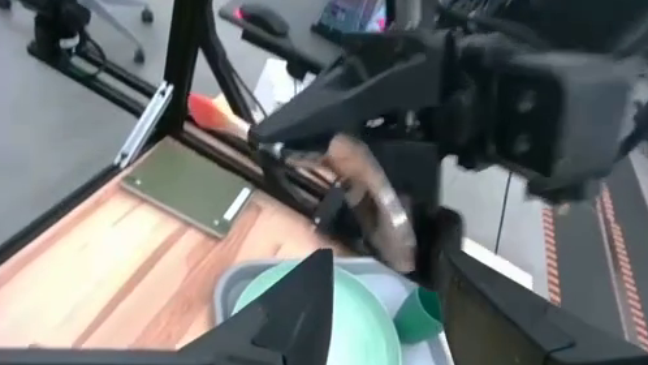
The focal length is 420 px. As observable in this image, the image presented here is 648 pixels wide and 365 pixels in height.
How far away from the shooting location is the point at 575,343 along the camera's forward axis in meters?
0.058

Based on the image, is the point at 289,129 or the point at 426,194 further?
the point at 426,194

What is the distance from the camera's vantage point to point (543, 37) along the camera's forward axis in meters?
0.223

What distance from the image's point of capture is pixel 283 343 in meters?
0.061

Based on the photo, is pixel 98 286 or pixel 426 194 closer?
pixel 426 194

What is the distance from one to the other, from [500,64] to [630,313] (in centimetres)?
300.8

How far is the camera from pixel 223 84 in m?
0.721

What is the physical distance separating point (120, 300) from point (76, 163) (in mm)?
1460

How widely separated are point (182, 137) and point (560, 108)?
2.380ft

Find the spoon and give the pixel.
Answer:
(375, 206)

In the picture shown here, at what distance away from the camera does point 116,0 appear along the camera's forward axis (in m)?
2.448

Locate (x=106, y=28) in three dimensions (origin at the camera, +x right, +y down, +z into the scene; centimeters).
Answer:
(-113.8, -80.6, 227.7)

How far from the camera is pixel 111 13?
235.0 cm

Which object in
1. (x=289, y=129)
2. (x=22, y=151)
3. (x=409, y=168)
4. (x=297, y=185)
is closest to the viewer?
(x=289, y=129)

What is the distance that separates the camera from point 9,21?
2.213 metres

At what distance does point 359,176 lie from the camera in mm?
177

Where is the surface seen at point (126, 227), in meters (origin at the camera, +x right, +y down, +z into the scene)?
(-0.292, 0.067, 0.639)

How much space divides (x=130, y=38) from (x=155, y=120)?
5.880 ft
